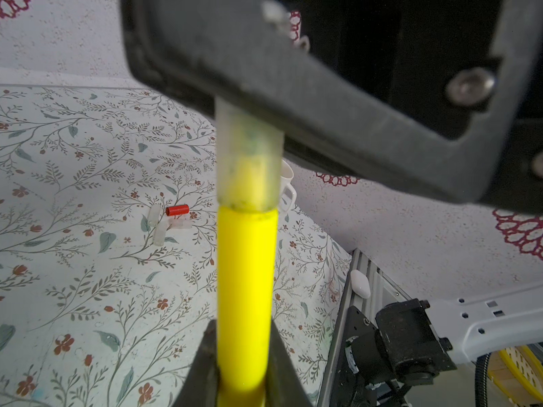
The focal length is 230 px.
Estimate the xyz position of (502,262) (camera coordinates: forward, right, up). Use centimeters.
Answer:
(56.4, 49.5, -11.9)

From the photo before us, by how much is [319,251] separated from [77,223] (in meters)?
0.484

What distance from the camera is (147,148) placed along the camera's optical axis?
45.8cm

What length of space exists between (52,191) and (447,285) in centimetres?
83.9

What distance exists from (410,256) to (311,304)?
34.3 centimetres

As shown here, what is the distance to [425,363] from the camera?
0.315 m

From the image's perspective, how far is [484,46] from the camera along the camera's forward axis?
0.163 ft

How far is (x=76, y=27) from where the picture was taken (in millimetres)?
421

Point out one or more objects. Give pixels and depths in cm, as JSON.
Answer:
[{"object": "red cap", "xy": [178, 211], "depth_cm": 38.7}]

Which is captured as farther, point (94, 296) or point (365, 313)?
point (365, 313)

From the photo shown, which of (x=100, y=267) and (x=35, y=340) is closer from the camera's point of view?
(x=35, y=340)

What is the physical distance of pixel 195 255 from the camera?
0.366 meters

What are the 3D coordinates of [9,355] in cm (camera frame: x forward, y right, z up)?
(18.3, -24.2, -13.3)

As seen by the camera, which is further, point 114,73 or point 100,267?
point 114,73

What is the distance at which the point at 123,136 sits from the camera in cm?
43.7

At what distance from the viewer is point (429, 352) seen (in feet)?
1.015

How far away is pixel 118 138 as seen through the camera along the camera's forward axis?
42.7 centimetres

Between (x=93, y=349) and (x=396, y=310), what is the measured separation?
39.2cm
